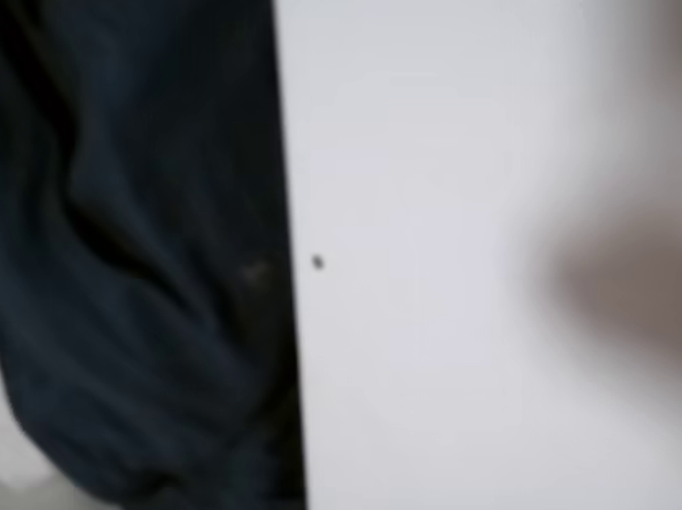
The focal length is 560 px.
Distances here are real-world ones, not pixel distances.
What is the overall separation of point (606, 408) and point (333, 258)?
0.14 meters

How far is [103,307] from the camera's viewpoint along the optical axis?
18.15 inches

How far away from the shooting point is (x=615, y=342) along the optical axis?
0.19 m

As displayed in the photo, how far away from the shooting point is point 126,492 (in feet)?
2.27

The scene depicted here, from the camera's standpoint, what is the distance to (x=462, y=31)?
18.9 cm

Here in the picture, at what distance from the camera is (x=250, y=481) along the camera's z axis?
24.87 inches

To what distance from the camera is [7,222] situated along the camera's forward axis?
0.47 meters

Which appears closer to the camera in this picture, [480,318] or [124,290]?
[480,318]

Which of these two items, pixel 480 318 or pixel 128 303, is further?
pixel 128 303

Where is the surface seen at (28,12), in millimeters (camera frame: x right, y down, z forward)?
(-225, -176, 430)

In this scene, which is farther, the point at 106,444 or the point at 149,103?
the point at 106,444

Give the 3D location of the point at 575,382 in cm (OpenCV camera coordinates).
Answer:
(8.6, 4.7, 20.3)

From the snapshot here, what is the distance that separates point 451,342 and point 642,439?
0.265 ft

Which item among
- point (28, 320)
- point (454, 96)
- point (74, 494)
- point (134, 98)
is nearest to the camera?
point (454, 96)

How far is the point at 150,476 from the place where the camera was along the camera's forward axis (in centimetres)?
65.7

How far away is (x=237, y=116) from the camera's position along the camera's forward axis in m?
0.37

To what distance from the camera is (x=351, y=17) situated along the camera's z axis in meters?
0.22

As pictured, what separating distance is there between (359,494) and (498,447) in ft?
0.40

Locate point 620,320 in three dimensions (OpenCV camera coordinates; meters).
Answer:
(0.093, 0.022, 0.183)

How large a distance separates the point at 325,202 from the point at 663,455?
171 millimetres

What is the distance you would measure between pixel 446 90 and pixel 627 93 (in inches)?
2.48

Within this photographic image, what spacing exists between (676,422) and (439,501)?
137 mm

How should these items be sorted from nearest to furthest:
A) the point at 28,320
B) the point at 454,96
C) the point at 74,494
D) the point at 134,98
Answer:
the point at 454,96
the point at 134,98
the point at 28,320
the point at 74,494
